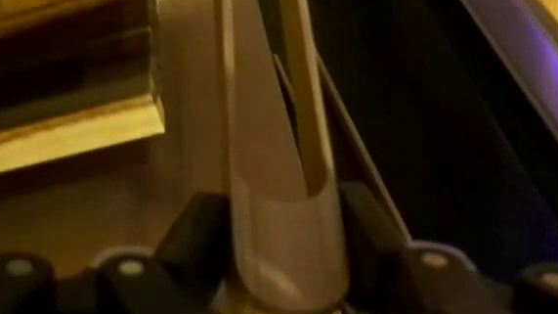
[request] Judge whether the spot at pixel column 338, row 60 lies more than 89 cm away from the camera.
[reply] No.
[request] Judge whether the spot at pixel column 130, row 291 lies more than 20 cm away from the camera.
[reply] No.
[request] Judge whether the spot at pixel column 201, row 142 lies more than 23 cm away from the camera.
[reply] Yes.
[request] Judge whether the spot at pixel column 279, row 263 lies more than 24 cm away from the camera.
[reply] No.
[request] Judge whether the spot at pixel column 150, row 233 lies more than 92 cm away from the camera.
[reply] No.
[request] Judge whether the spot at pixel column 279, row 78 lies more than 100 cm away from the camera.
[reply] No.
